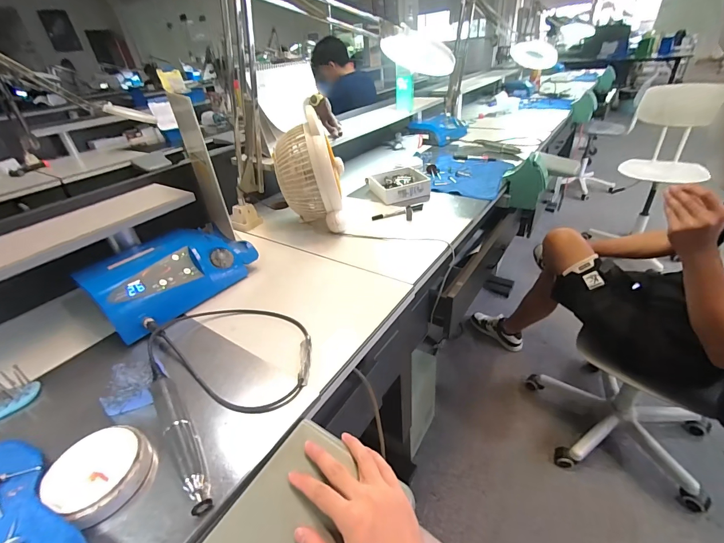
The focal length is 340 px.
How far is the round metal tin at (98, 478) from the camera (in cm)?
34.3
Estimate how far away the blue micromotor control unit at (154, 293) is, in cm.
61.2
